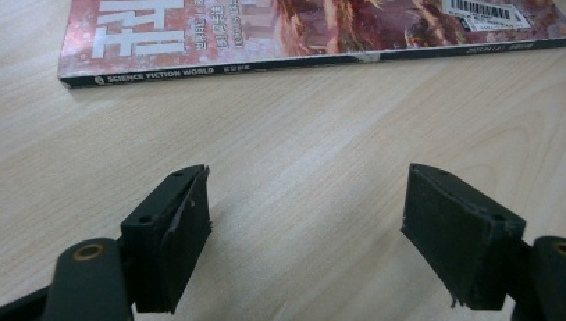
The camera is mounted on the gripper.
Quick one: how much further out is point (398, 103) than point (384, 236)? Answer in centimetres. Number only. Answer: 3.0
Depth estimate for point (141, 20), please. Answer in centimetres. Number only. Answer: 15.2
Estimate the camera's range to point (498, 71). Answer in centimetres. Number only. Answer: 15.6
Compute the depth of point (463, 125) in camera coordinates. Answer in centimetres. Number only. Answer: 13.8
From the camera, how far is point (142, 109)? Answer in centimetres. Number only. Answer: 13.4
